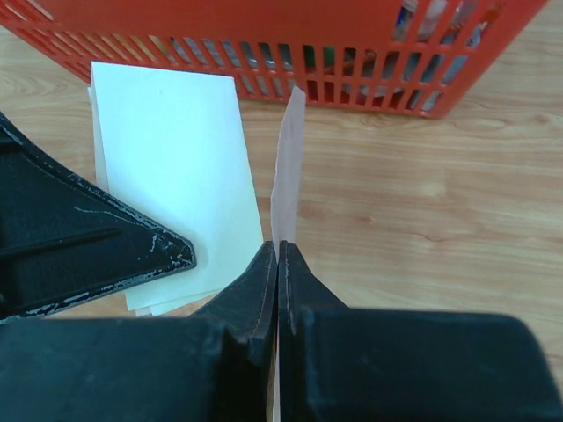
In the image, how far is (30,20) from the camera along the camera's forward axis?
29.7cm

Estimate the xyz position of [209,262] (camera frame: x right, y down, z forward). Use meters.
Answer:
(-0.034, 0.024, 0.178)

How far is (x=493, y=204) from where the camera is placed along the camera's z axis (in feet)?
1.064

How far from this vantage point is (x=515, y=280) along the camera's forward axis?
0.306 metres

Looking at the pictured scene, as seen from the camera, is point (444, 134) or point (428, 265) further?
point (444, 134)

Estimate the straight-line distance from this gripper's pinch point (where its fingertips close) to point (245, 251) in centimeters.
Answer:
4.0

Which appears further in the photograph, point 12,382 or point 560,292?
point 560,292

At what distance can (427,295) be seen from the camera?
1.025 ft

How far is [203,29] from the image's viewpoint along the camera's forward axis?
0.269 metres

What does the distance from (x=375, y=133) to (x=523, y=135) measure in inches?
5.12

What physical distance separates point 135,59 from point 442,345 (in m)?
0.364

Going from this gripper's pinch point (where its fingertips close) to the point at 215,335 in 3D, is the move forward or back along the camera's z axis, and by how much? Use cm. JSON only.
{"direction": "back", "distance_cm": 11.4}

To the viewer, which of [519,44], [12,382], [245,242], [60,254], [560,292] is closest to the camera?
[12,382]

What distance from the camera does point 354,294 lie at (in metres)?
0.321

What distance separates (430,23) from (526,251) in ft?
0.666

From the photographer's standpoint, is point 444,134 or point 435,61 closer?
point 435,61

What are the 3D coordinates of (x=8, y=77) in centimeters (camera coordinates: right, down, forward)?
(-32.6, -15.9, 44.1)

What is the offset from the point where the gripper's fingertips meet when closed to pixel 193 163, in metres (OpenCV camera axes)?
(-0.034, -0.039, 0.029)

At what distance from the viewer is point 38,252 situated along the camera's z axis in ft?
0.442

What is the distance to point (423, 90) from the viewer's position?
300 millimetres

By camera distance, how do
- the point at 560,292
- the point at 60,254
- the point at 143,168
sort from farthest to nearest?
the point at 560,292 → the point at 143,168 → the point at 60,254

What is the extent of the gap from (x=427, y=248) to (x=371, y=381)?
315 mm

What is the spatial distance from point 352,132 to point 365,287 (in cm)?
14.5

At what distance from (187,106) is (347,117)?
219 mm

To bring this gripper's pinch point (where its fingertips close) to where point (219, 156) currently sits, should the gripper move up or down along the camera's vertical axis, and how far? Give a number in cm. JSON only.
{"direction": "up", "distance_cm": 4.4}

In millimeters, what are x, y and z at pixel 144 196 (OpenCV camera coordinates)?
(-61, -6, 166)

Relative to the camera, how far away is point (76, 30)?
0.299 metres
